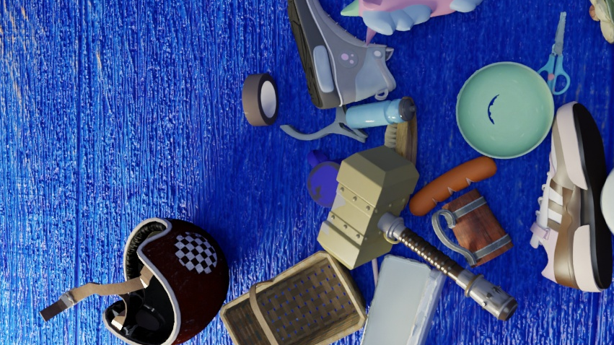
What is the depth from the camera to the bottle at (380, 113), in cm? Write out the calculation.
Opposite edges: (345, 120), (416, 108)
Actual span across the view ≈ 12.0 cm
Span in pixels = √((416 - 345)² + (120 - 108)²) = 72 px
Focal length ≈ 660 px
Depth = focal length × actual span / span in pixels = 660 × 12.0 / 72 = 110.0 cm
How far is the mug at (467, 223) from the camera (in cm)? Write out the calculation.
Opposite edges: (449, 202), (488, 261)
Actual span across the view ≈ 11.6 cm
Span in pixels = √((488 - 449)² + (261 - 202)²) = 71 px
Depth = focal length × actual span / span in pixels = 660 × 11.6 / 71 = 107.8 cm
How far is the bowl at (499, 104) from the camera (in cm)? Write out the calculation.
Opposite edges: (455, 110), (554, 110)
Actual span across the view ≈ 15.9 cm
Span in pixels = 554 - 455 = 99 px
Depth = focal length × actual span / span in pixels = 660 × 15.9 / 99 = 106.0 cm
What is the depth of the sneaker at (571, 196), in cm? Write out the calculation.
Opposite edges: (571, 101), (571, 287)
Actual span across the view ≈ 29.4 cm
Span in pixels = 287 - 101 = 186 px
Depth = focal length × actual span / span in pixels = 660 × 29.4 / 186 = 104.3 cm
